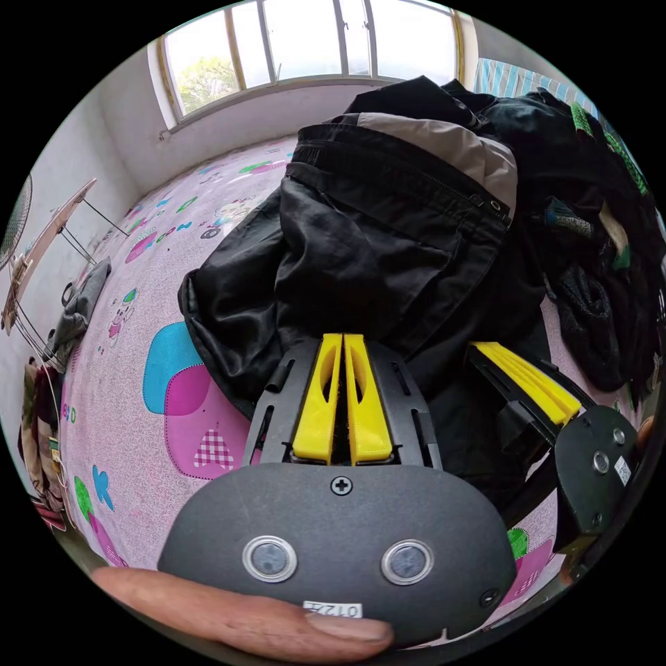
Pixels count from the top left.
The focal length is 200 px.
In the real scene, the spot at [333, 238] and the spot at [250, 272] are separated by ten centimetres, point to point.
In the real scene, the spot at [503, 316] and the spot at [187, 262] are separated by forty-nine centimetres, point to point.
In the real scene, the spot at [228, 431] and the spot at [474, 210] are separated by thirty-three centimetres, point to point.
